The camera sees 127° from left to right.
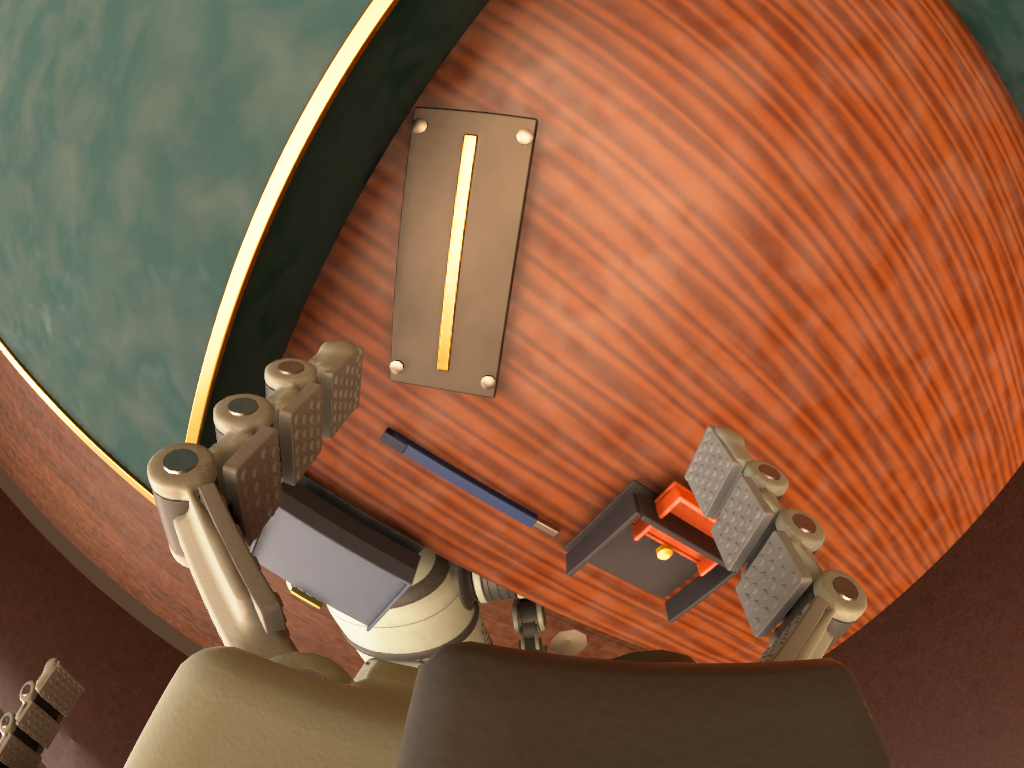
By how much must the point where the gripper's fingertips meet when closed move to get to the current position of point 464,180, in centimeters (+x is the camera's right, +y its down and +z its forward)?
(-4.1, -15.5, 15.6)

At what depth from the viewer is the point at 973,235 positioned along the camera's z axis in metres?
0.277

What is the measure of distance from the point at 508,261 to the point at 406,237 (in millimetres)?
79

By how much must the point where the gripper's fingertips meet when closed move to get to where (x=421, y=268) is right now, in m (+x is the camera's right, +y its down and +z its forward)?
(-0.075, -0.097, 0.186)

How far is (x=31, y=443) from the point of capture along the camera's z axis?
158.4 cm

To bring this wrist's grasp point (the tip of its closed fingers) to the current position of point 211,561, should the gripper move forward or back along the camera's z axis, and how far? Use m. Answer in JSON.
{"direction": "back", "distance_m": 0.088}

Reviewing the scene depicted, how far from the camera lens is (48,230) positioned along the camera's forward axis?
0.214 m

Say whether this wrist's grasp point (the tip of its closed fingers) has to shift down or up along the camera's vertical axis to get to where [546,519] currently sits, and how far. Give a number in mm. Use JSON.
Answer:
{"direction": "down", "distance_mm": 123}

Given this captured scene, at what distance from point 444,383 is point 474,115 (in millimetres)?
209

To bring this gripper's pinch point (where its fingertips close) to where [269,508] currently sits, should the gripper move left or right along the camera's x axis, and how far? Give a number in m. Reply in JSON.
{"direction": "left", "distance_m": 0.063}

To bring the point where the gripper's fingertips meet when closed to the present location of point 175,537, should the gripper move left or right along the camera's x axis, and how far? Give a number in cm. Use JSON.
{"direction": "left", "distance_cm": 7.5}

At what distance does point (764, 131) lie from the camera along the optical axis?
27.9 cm

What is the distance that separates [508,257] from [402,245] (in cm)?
8.0

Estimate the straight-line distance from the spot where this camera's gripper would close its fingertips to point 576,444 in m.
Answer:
0.261

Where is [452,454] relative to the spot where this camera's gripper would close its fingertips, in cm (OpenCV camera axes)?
(-6.2, 5.4, 26.6)

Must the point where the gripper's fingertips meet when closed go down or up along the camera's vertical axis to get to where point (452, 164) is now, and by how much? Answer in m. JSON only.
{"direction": "up", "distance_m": 0.167}

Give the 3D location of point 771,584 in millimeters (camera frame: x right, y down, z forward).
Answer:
(62, 48, 91)

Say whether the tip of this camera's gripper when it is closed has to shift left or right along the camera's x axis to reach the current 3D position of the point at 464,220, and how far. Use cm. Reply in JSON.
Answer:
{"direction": "left", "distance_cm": 4.2}

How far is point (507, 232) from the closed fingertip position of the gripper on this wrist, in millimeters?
208

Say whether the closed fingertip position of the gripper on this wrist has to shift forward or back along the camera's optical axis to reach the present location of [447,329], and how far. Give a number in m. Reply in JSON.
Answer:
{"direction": "forward", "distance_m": 0.203}
